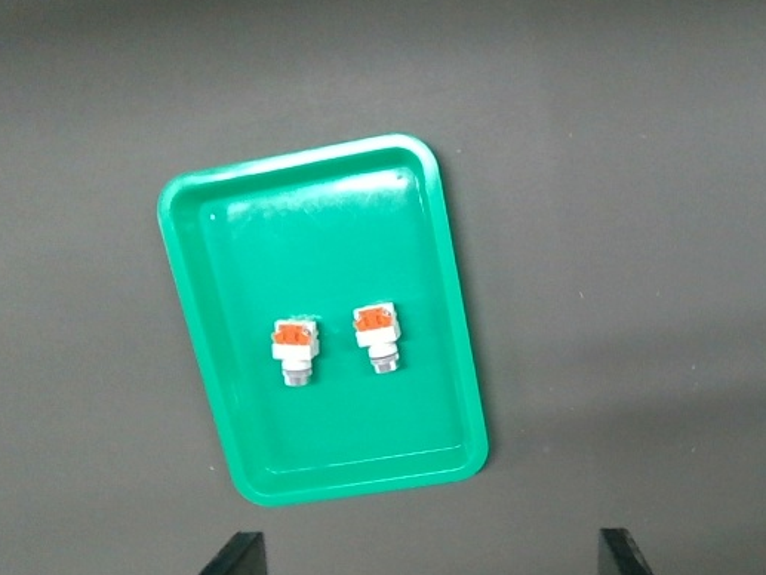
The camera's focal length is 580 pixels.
width of the tray at (423, 242)? (Unit: inches) Just the number.
=> 10.4
please estimate depth for the tray at (423, 242)
(Unit: inches) Just the number.
=> 21.6
